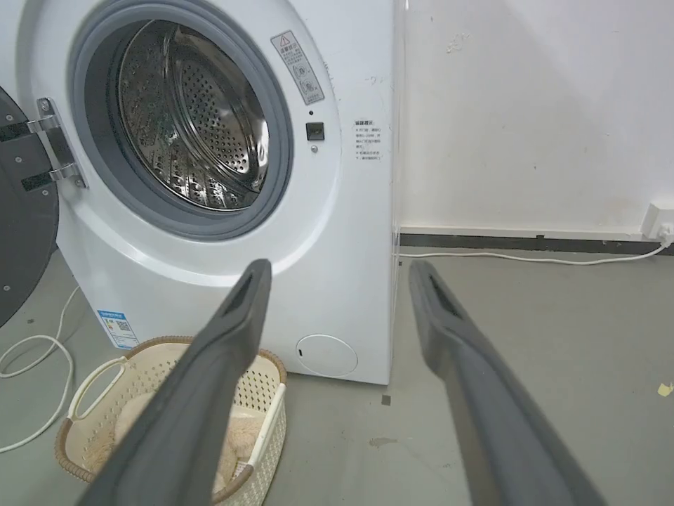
measured depth of pixel (584, 225)	942 millimetres
camera depth of pixel (333, 442)	584 millimetres
distance pixel (78, 65) to pixel (507, 250)	1050 millimetres
Euclidean pixel (436, 221)–pixel (489, 139)	260 millimetres
deeper object, pixel (489, 139) vs pixel (362, 301)	Pixel (489, 139)
shallower of pixel (436, 221) and pixel (78, 65)	Pixel (78, 65)
